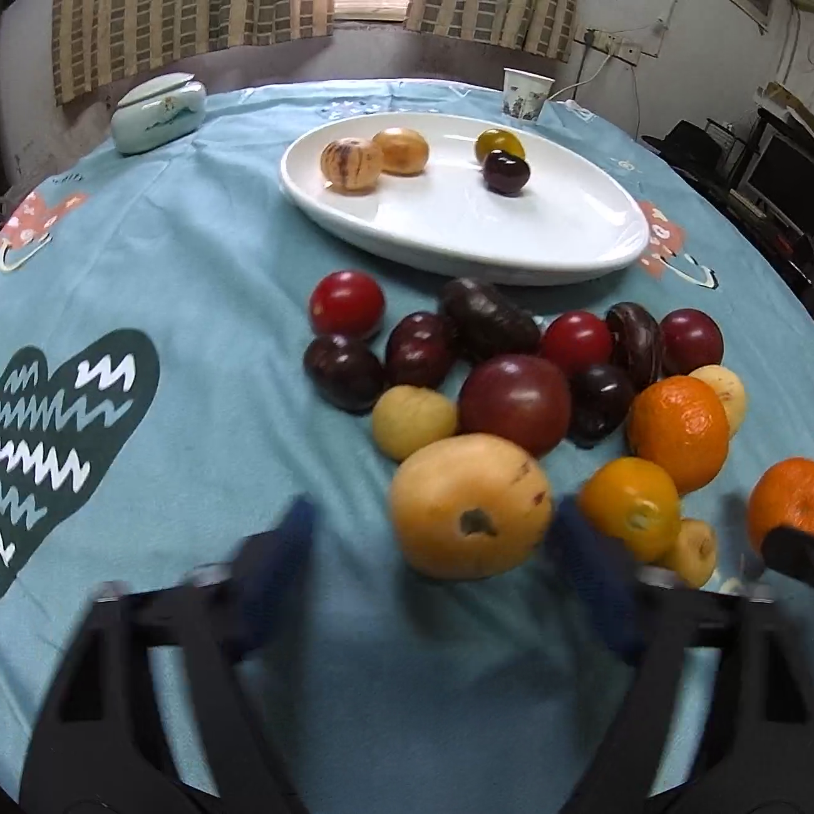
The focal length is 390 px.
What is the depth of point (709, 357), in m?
0.158
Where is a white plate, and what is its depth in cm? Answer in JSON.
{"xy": [574, 224], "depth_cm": 24.8}
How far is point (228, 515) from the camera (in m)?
0.111
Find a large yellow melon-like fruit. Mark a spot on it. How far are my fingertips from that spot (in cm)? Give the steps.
Where the fingertips would meet: at (432, 498), depth ≈ 13.1 cm
Large yellow melon-like fruit: at (469, 501), depth ≈ 9.4 cm
Ahead = object depth − fingertip depth = 9.4 − 13.1 = -3.7 cm
Right of the fingertips ≈ 0.9 cm
Down from the fingertips ≈ -0.9 cm
Total distance = √(ahead² + right² + down²) = √((-3.7)² + 0.9² + (-0.9)²) = 3.9 cm
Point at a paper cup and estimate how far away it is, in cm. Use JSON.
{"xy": [525, 91], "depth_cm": 39.5}
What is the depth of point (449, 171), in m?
0.268
